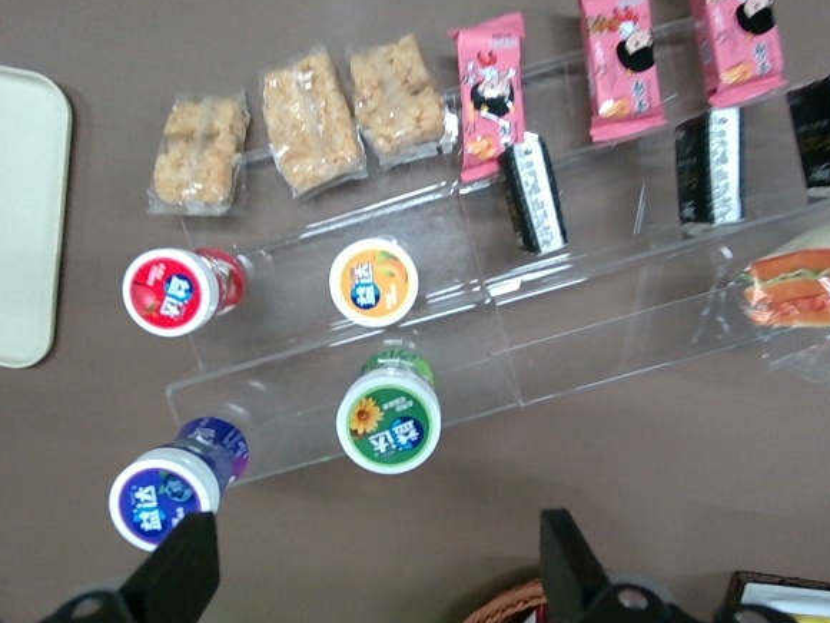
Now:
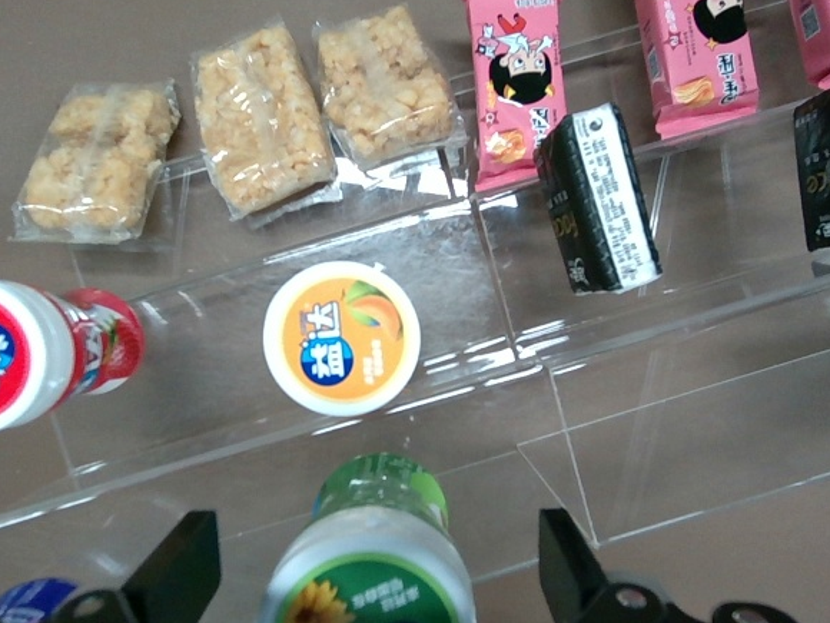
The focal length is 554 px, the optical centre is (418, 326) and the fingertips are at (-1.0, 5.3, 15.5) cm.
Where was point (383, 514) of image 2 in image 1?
[396, 370]
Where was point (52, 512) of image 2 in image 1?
[206, 380]
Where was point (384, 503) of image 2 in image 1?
[397, 367]
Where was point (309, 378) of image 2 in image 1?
[355, 305]
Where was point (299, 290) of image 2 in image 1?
[349, 256]
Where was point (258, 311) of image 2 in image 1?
[315, 262]
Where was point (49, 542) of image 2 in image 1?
[206, 397]
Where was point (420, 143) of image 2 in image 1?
[422, 143]
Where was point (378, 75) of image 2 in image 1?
[393, 92]
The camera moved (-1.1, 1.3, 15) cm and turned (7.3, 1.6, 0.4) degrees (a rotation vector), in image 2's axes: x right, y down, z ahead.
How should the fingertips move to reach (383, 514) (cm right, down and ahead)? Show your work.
Match in image 1: (396, 370)
Lens distortion: small
Without the rotation = (396, 370) rotated by (-7.3, -1.6, -0.4) degrees = (380, 442)
Shift in y = 442 - 514 = -72 px
Pixels from centre = 442 - 326 = 116 px
Depth = (focal length * move down - pixels from centre * move ahead) / shift = (554 * 1.3 - 116 * 15) / (-72) = (720.2 - 1740) / (-72) = -1019.8 / (-72) = 14.2 cm
Right of the camera = (x - centre x) * depth / focal length = (383 - 418) * 14.2 / 554 = -0.9 cm
Down from the camera = (y - centre y) * depth / focal length = (514 - 326) * 14.2 / 554 = 4.8 cm
From the fingertips = (right, down, depth) - fingertips = (-0.9, 4.8, 14.2) - (-1.0, 5.3, 15.5) = (0.1, -0.5, -1.3) cm
Between the fingers? yes
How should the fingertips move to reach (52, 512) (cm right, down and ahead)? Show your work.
Match in image 1: (206, 380)
Lens distortion: small
Without the rotation = (206, 380) rotated by (-7.3, -1.6, -0.4) degrees = (184, 455)
Shift in x = 184 - 52 = 132 px
Pixels from centre = 184 - 418 = -234 px
Depth = (focal length * move right - pixels from centre * move ahead) / shift = (554 * (-1.1) - (-234) * 15) / 132 = (-609.4 - (-3510)) / 132 = 2900.6 / 132 = 22.0 cm
Right of the camera: about -14.8 cm
Down from the camera: about 7.5 cm
From the fingertips = (right, down, depth) - fingertips = (-14.8, 7.5, 22.0) - (-1.0, 5.3, 15.5) = (-13.8, 2.2, 6.5) cm
Between the fingers? no
